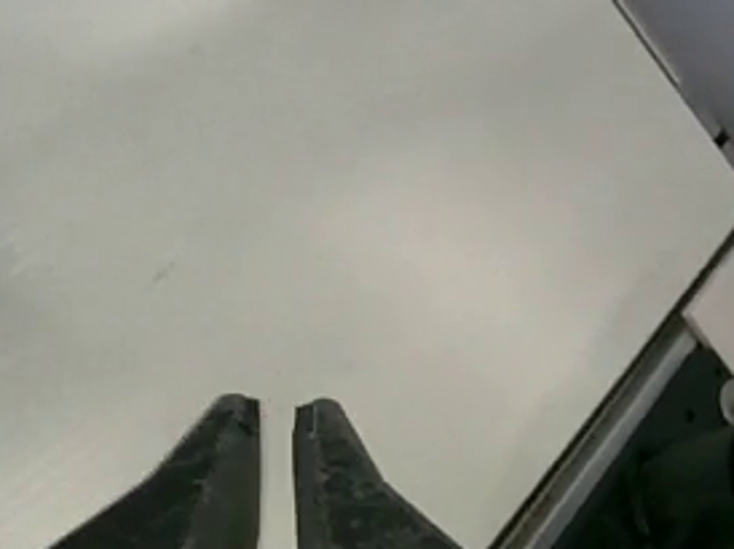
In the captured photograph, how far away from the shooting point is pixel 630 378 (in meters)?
0.534

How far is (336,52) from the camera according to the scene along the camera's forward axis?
0.500m

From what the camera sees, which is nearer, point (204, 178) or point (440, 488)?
point (440, 488)

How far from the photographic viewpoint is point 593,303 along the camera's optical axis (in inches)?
21.30

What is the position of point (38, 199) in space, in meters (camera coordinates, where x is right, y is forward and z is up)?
(-0.121, 0.381, 0.027)

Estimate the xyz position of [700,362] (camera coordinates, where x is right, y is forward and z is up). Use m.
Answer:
(0.174, 0.553, -0.046)

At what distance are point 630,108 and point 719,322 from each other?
137 millimetres

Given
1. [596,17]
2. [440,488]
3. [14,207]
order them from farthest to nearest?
1. [596,17]
2. [14,207]
3. [440,488]

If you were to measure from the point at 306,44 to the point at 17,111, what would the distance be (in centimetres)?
15.2

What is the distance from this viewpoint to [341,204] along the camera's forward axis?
466 millimetres

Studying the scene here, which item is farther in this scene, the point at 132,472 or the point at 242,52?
the point at 242,52

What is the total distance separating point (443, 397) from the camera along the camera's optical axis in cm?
45.9

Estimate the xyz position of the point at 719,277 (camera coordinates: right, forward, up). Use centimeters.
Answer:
(19.8, 59.8, -0.2)

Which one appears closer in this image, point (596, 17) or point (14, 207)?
point (14, 207)

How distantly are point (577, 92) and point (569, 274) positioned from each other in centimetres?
12.3

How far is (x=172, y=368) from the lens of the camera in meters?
0.387

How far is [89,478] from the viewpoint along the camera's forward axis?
109 mm

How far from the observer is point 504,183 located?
21.06 inches

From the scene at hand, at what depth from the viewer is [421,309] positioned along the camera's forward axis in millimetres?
471

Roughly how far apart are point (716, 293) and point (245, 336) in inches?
11.88

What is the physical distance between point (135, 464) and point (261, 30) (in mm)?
380

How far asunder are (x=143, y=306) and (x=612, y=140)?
0.321 m

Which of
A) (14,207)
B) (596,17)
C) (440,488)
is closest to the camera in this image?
(440,488)
